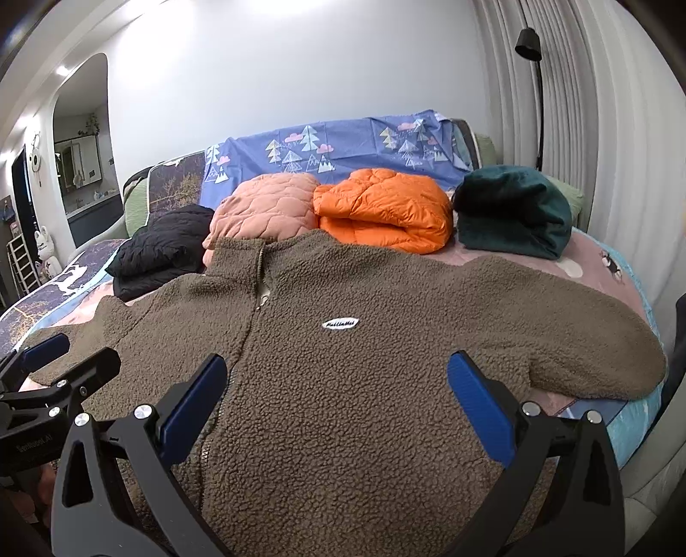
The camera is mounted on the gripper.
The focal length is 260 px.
Please identify which of point column 220, row 111 and point column 413, row 347 is nearest the camera.

point column 413, row 347

Please identify which of point column 326, row 501 and point column 313, row 236 is nearest the camera.

point column 326, row 501

Please identify which of point column 297, row 182 and point column 197, row 192 is nearest the camera.

point column 297, row 182

